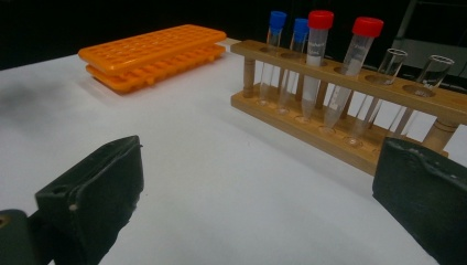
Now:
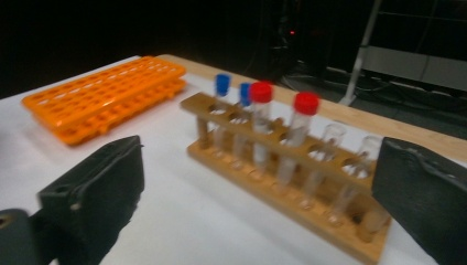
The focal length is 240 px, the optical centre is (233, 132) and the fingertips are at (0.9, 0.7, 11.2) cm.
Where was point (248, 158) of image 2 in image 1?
[293, 105]
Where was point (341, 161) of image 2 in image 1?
[401, 86]
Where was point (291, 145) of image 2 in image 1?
[346, 74]
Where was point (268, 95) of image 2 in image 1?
[328, 21]
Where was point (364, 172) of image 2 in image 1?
[426, 94]
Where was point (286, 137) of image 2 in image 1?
[341, 68]
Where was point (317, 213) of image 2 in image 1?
[366, 151]
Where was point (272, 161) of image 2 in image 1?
[317, 110]
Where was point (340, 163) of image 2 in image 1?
[400, 88]
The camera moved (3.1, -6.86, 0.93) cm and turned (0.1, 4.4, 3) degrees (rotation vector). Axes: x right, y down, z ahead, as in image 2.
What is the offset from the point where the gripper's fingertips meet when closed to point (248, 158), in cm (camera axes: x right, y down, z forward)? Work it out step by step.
In image 1: (293, 105)
Lens distortion: small
Corrected for the turn = (293, 105) rotated by (-0.1, -4.4, -3) degrees = (272, 103)
Parallax in y = 103 - 158 = -55 px
Pixels from centre = 103 - 132 = -29 px
Depth = (focal length · move down - pixels from centre · move ahead) / parallax = (240 · (-6.86) - (-29) · 0.93) / (-55) = (-1646.4 - (-26.97)) / (-55) = -1619.43 / (-55) = 29.4 cm
Right of the camera = (x - centre x) · depth / focal length = (248 - 233) · 29.4 / 240 = 1.8 cm
Down from the camera = (y - centre y) · depth / focal length = (158 - 132) · 29.4 / 240 = 3.2 cm
Offset = (right, down, depth) - fingertips = (1.8, 3.2, 29.4) - (0.9, 0.7, 11.2) = (0.9, 2.5, 18.2) cm
Between the fingers? no
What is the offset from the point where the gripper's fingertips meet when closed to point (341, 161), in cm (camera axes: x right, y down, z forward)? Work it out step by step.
In image 1: (401, 86)
Lens distortion: small
Corrected for the turn = (401, 86) rotated by (-0.1, -4.4, -3) degrees = (372, 81)
Parallax in y = 81 - 161 = -80 px
Pixels from centre = 81 - 132 = -51 px
Depth = (focal length · move down - pixels from centre · move ahead) / parallax = (240 · (-6.86) - (-51) · 0.93) / (-80) = (-1646.4 - (-47.43)) / (-80) = -1598.97 / (-80) = 20.0 cm
Right of the camera = (x - centre x) · depth / focal length = (341 - 233) · 20.0 / 240 = 9.0 cm
Down from the camera = (y - centre y) · depth / focal length = (161 - 132) · 20.0 / 240 = 2.4 cm
Offset = (right, down, depth) - fingertips = (9.0, 2.4, 20.0) - (0.9, 0.7, 11.2) = (8.1, 1.7, 8.8) cm
Between the fingers? no
